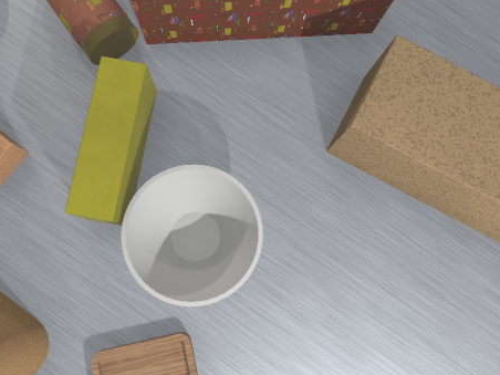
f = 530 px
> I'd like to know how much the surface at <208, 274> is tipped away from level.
About 54°.
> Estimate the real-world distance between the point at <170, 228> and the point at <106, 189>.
About 3.8 in.
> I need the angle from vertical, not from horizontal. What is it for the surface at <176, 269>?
About 37°.
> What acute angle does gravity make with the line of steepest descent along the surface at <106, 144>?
About 90°.
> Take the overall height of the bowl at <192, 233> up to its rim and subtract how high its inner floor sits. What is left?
About 2.1 in.
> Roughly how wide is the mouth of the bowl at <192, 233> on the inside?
About 4.8 in.
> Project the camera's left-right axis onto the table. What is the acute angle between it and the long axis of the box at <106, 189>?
About 80°.
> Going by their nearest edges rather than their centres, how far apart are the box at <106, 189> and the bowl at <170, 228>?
About 0.2 in.
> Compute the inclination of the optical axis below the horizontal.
About 82°.
